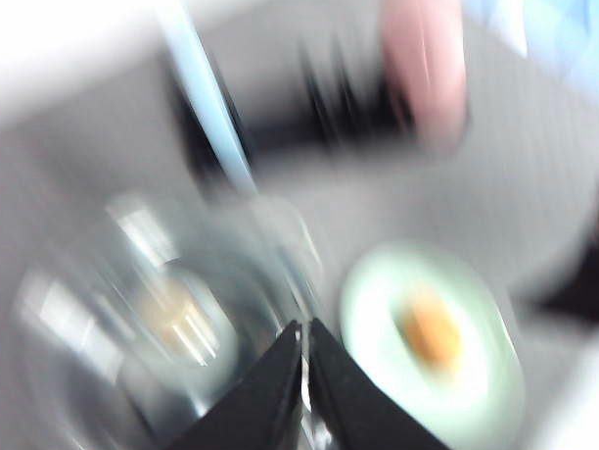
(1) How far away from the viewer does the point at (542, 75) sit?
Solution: 81.9 cm
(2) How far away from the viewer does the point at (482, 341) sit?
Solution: 55.4 cm
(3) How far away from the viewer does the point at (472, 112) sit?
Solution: 75.2 cm
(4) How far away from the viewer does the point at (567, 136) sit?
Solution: 75.5 cm
